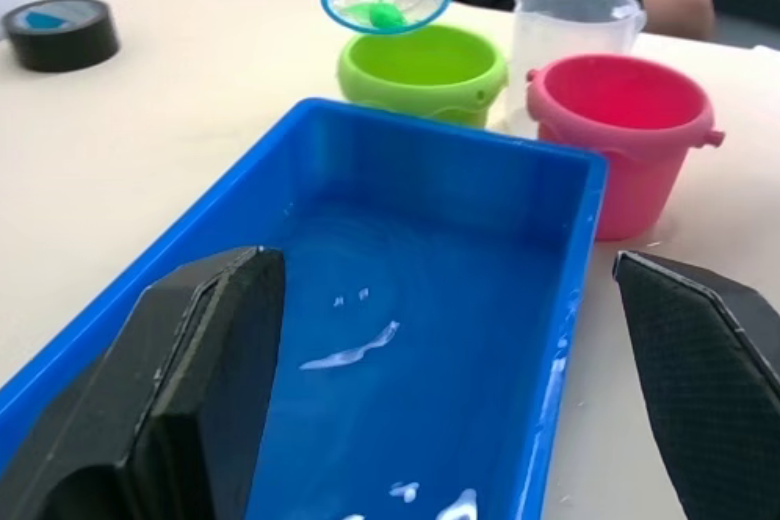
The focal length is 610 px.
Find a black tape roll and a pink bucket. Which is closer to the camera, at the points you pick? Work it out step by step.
Black tape roll: at (60, 35), depth ≈ 54.2 cm
Pink bucket: at (588, 101), depth ≈ 39.9 cm
Compare the depths: 39.9 < 54.2
Closer to the camera: pink bucket
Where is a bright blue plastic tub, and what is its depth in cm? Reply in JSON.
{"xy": [436, 241], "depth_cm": 36.6}
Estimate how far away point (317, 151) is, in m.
0.37
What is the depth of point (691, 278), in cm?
8.2
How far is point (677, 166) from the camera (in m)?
0.36
